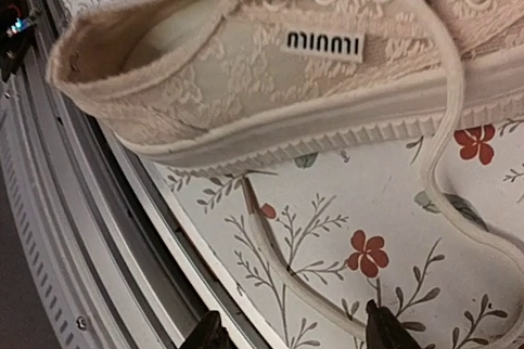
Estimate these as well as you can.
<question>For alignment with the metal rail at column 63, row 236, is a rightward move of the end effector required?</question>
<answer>no</answer>
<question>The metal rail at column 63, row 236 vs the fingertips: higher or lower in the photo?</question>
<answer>The metal rail at column 63, row 236 is higher in the photo.</answer>
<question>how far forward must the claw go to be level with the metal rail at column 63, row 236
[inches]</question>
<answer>Looks like 4.6in.</answer>
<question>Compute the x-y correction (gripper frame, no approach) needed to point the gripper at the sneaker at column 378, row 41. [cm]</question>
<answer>Move 2.5cm to the right and 6.7cm up.</answer>
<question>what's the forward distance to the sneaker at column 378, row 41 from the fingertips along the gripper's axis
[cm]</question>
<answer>That'd be 4.6cm.</answer>
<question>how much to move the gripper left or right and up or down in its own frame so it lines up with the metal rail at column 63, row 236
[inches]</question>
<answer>Go 6.7in to the left and 3.1in down.</answer>
